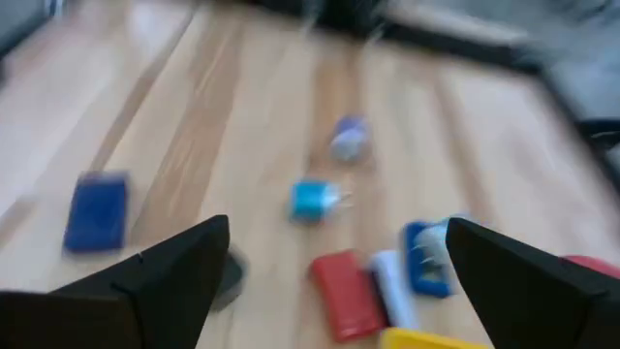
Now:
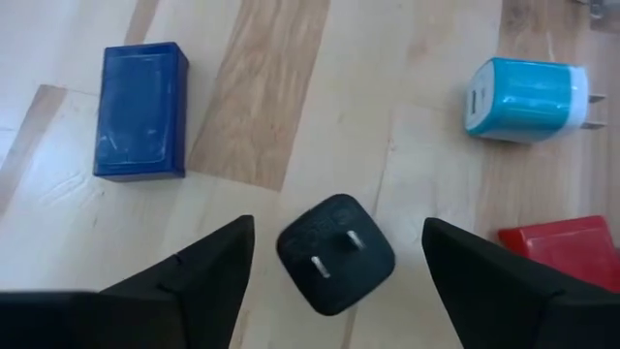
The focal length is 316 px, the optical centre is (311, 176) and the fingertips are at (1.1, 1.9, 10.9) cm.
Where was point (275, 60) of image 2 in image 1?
[184, 186]
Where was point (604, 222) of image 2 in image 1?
[351, 251]
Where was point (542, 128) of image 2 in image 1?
[317, 211]
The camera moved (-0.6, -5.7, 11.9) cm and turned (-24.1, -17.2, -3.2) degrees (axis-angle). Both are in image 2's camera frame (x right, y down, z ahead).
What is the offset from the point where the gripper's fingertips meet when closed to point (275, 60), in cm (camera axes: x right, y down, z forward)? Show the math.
In image 1: (184, 186)
Lens distortion: small, but the parallax is too slight for a reliable depth
Depth ≈ 15.8 cm
Right of the camera = (x − centre x) × depth / focal length = (275 − 311) × 15.8 / 316 = -1.8 cm
Down from the camera = (y − centre y) × depth / focal length = (60 − 176) × 15.8 / 316 = -5.8 cm
Offset = (right, down, depth) − fingertips = (-1.8, -5.8, 15.8) − (1.1, 1.9, 10.9) = (-2.9, -7.7, 4.9) cm
Would closing now pinch that exact spot? no
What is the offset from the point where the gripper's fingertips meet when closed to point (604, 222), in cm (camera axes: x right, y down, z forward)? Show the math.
In image 1: (351, 251)
Lens distortion: small
Without the rotation = (351, 251) rotated by (24.1, 17.2, 3.2) degrees = (454, 121)
Parallax in x = 454 − 604 = -150 px
Pixels from centre = 454 − 311 = 143 px
Depth = (focal length × move right − pixels from centre × move ahead) / parallax = (316 × (-0.6) − 143 × 11.9) / (-150) = (-189.6 − 1701.7) / (-150) = -1891.3 / (-150) = 12.6 cm
Right of the camera = (x − centre x) × depth / focal length = (604 − 311) × 12.6 / 316 = 11.7 cm
Down from the camera = (y − centre y) × depth / focal length = (222 − 176) × 12.6 / 316 = 1.8 cm
Offset = (right, down, depth) − fingertips = (11.7, 1.8, 12.6) − (1.1, 1.9, 10.9) = (10.6, -0.1, 1.7) cm
Would closing now pinch that exact spot? no
